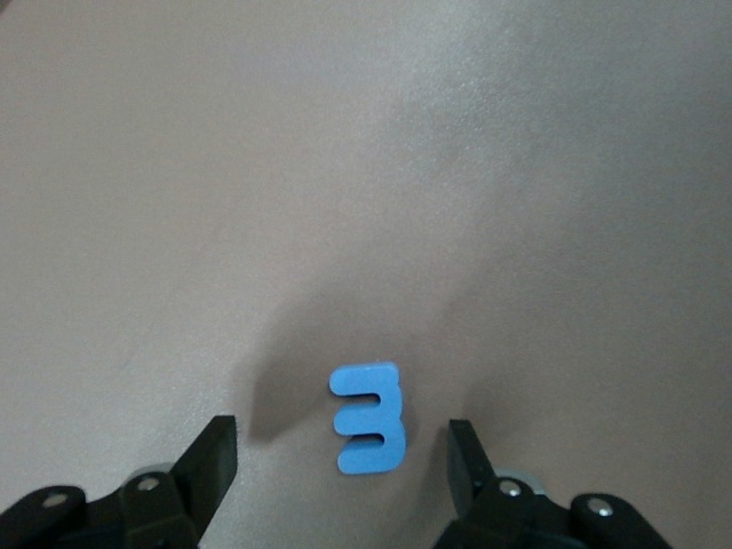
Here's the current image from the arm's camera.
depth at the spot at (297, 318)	161 millimetres
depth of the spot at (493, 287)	156 millimetres
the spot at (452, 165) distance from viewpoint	157 millimetres
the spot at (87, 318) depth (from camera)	168 millimetres
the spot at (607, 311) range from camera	153 millimetres
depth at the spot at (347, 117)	160 millimetres
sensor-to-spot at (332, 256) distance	161 millimetres
